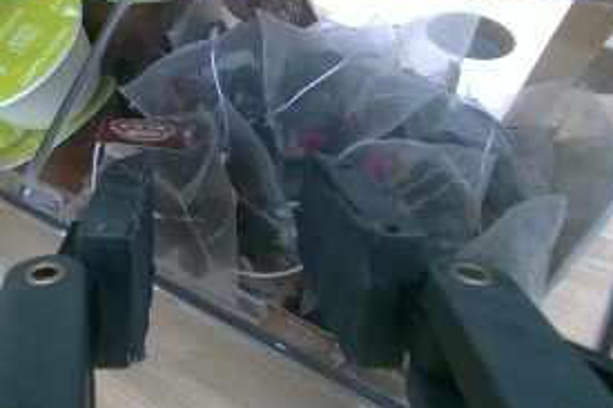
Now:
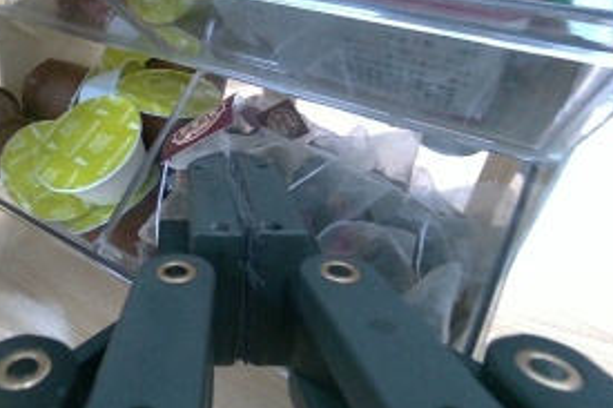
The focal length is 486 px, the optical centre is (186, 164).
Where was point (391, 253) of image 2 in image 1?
[445, 180]
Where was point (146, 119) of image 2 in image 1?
[88, 3]
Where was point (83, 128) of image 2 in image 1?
[0, 19]
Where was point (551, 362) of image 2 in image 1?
on the gripper
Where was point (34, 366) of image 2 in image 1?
on the gripper
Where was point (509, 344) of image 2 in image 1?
on the gripper
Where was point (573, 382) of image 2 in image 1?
on the gripper
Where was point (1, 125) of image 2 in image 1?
out of view
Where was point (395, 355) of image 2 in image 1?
on the gripper
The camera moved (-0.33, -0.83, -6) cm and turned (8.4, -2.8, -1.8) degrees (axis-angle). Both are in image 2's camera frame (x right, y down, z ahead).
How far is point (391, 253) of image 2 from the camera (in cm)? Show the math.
Same point in image 1: (445, 180)
Lens distortion: small
With the camera's turn undone = (445, 180) rotated by (-8.4, 2.8, 1.8) degrees = (479, 263)
Shift in x = 479 - 391 = 88 px
Pixels from centre = 479 - 186 = 293 px
Depth = (focal length * move right - pixels from centre * move ahead) / shift = (486 * (-0.33) - 293 * (-6)) / 88 = (-160.38 - (-1758)) / 88 = 1597.62 / 88 = 18.2 cm
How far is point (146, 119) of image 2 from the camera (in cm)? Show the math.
Same point in image 1: (88, 3)
Lens distortion: small
With the camera's turn undone = (88, 3) rotated by (-8.4, 2.8, 1.8) degrees = (119, 77)
Shift in y = 77 - 119 = -42 px
Pixels from centre = 77 - 164 = -87 px
Depth = (focal length * move down - pixels from centre * move ahead) / shift = (486 * (-0.83) - (-87) * (-6)) / (-42) = (-403.38 - 522) / (-42) = -925.38 / (-42) = 22.0 cm
